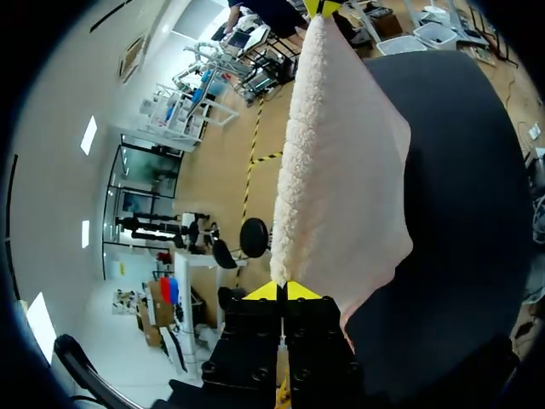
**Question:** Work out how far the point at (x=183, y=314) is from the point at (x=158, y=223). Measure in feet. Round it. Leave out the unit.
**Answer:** 5

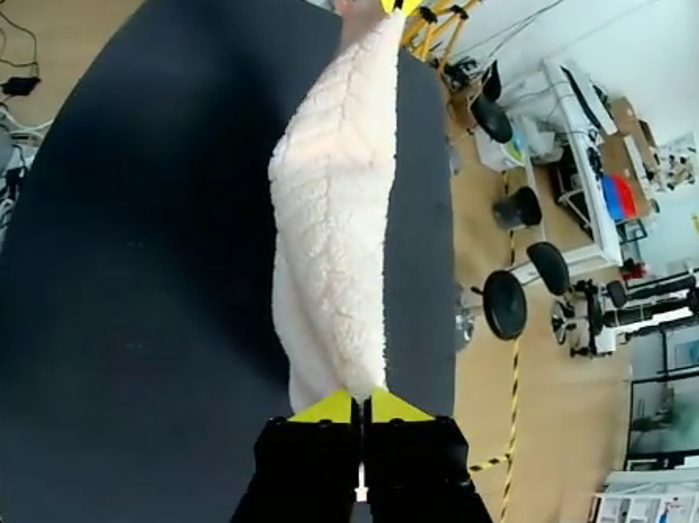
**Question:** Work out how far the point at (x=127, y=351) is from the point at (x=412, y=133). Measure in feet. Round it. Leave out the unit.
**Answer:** 2

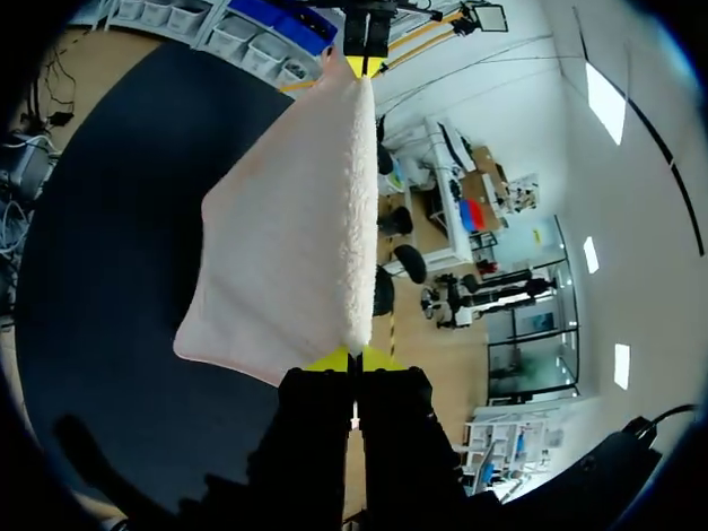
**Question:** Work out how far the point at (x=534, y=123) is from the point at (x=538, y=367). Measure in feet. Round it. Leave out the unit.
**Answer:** 12

